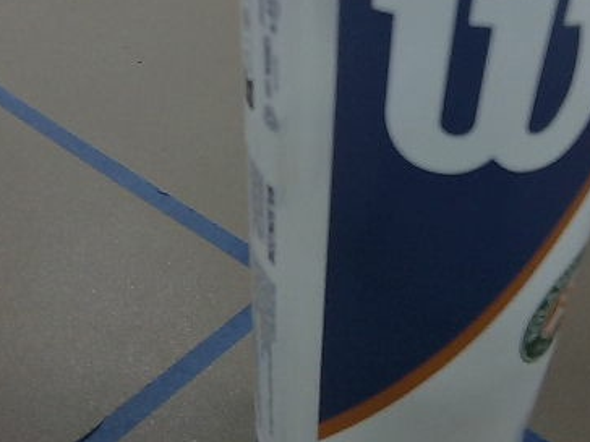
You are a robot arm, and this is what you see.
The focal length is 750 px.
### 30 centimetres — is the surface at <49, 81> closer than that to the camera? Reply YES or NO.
NO

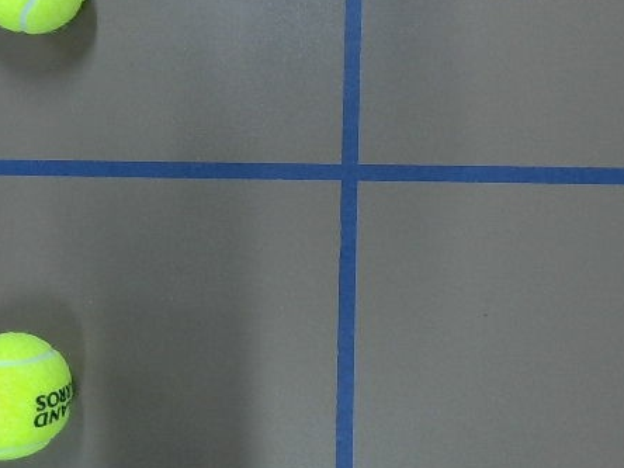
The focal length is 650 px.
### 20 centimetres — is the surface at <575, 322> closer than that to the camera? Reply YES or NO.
NO

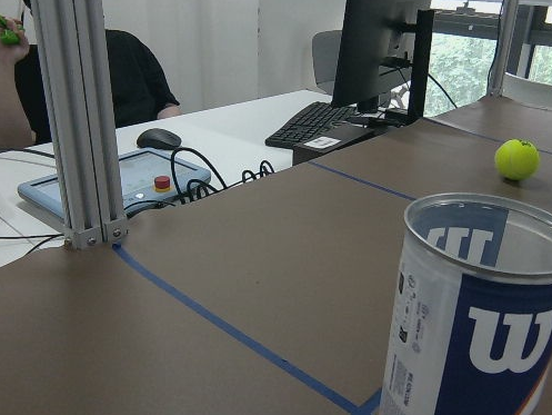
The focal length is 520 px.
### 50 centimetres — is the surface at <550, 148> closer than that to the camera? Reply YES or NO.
NO

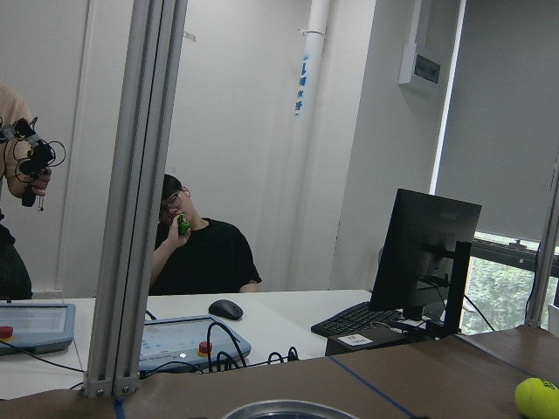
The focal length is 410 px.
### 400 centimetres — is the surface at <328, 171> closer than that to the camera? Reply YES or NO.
YES

